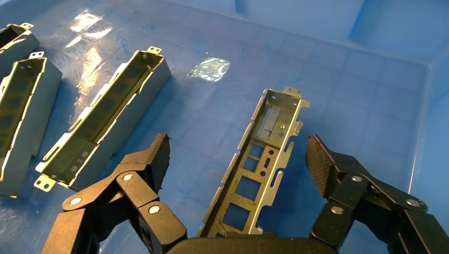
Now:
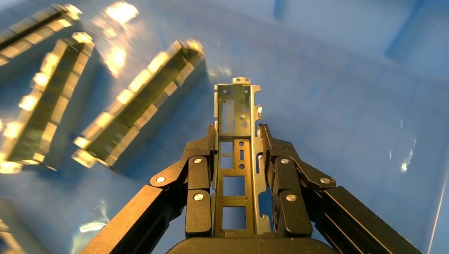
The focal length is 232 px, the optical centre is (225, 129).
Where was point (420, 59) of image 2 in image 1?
[382, 40]
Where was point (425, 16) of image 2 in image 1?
out of view
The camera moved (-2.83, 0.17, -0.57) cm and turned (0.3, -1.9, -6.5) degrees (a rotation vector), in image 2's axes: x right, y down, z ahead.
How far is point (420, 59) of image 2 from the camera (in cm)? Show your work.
In image 1: (382, 40)
Lens distortion: small
With the camera's turn undone = (382, 40) rotated by (-0.3, 1.9, 6.5) degrees = (402, 58)
Parallax in x = 402 - 420 = -18 px
Pixels from centre = 402 - 225 = 177 px
Depth = (focal length * move right - pixels from centre * move ahead) / parallax = (232 * (-2.83) - 177 * (-0.57)) / (-18) = (-656.56 - (-100.89)) / (-18) = -555.67 / (-18) = 30.9 cm
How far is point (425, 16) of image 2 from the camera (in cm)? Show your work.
In image 1: out of view, so can't triangulate
Depth by eye ≈ 34.8 cm
